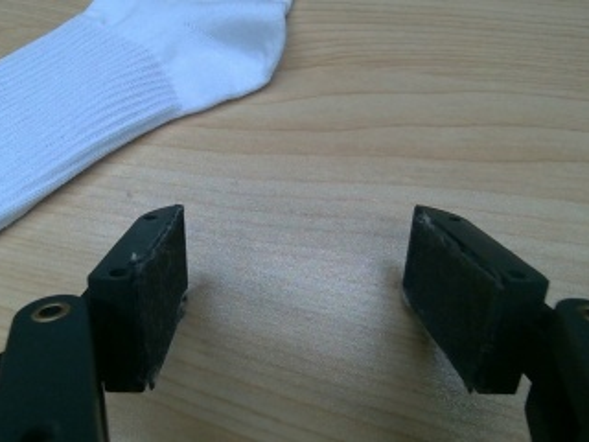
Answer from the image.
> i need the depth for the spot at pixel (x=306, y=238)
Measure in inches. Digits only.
4.5
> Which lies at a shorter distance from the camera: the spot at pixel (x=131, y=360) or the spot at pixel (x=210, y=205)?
spot at pixel (x=131, y=360)
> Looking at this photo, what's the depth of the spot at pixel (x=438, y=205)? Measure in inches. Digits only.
4.7
